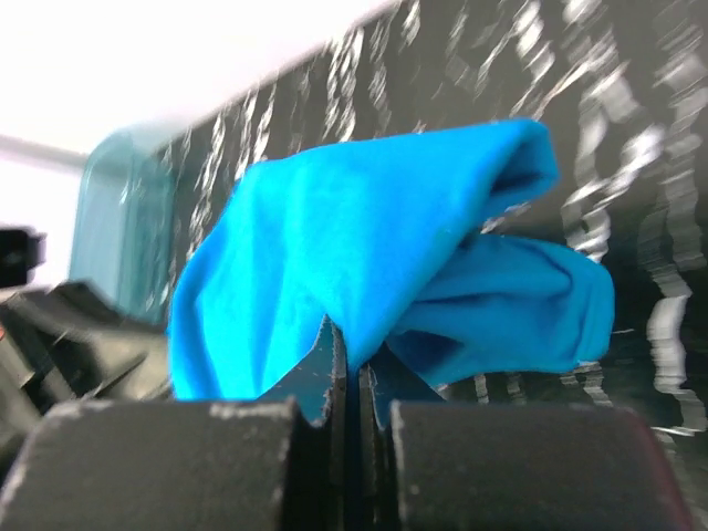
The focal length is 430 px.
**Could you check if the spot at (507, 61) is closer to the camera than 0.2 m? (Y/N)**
N.

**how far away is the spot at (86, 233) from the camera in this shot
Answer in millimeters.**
It's roughly 732 mm from the lens.

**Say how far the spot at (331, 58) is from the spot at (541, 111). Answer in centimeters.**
They're about 23.6 cm apart.

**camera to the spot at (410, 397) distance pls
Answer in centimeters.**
Roughly 8.0 cm from the viewpoint.

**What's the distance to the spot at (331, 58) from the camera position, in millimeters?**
Depth: 429 mm.

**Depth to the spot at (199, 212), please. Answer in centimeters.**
58.8 cm.

